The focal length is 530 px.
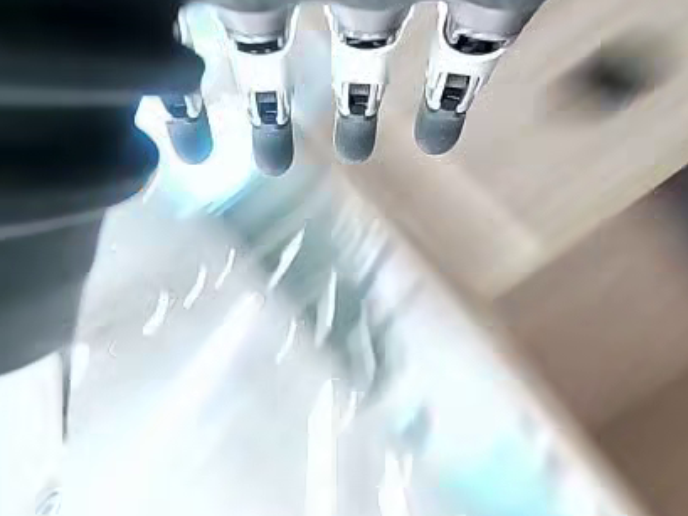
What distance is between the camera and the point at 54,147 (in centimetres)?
6.1

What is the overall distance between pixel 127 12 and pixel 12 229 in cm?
3.0

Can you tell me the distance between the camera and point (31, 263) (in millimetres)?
84

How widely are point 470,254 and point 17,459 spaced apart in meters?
0.37

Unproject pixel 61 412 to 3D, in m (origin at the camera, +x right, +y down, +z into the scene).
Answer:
(-0.090, 0.050, 0.156)

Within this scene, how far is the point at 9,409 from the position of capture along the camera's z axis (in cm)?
11.9

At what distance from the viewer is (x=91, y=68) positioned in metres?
0.06

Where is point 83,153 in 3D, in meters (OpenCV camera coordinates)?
(-0.033, -0.014, 0.064)

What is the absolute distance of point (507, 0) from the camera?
0.324 ft

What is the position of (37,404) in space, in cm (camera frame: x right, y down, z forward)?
(-8.1, 3.9, 12.8)

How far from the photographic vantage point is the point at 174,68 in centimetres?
7.0

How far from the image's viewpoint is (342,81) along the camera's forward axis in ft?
0.51

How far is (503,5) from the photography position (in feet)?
0.34

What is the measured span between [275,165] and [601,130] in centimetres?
33.6

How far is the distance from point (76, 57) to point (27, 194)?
1.8 centimetres

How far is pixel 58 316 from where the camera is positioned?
0.333 feet
